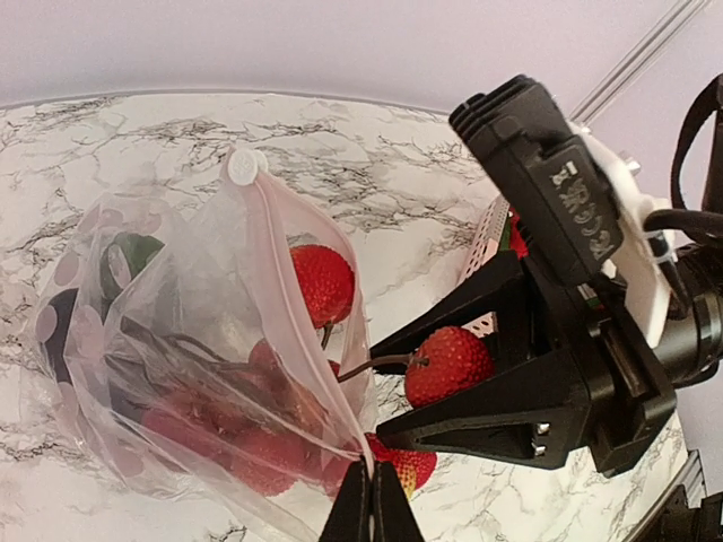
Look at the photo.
> quick q: the spot at pixel x=429, y=413 under 29 cm from the cam?
yes
> Depth of the spot at pixel x=260, y=61 from the viewer, in cm? Just the number.
43
> Depth reading at the spot at pixel x=149, y=73, in cm? Just the number.
39
> What distance is the spot at pixel x=342, y=66 from the camera at, in cm? Just the number.
48
> How far does the spot at pixel x=342, y=66 sit from the spot at pixel x=487, y=482, in cm? Just the number.
55
